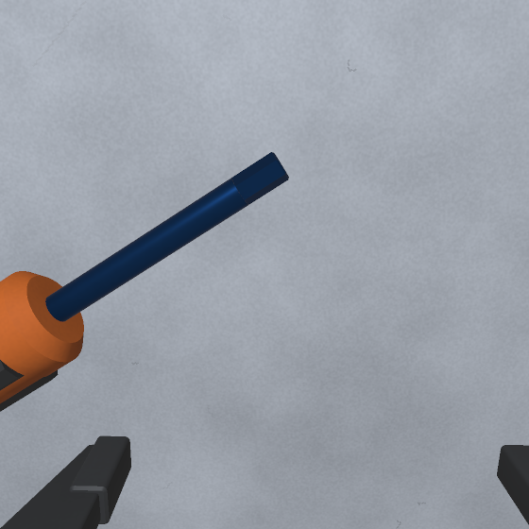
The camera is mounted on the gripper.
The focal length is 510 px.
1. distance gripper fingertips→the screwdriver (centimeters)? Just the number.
6.3
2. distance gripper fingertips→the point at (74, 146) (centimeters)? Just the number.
8.5
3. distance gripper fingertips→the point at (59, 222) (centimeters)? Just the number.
7.7
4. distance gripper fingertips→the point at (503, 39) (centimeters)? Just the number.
9.6
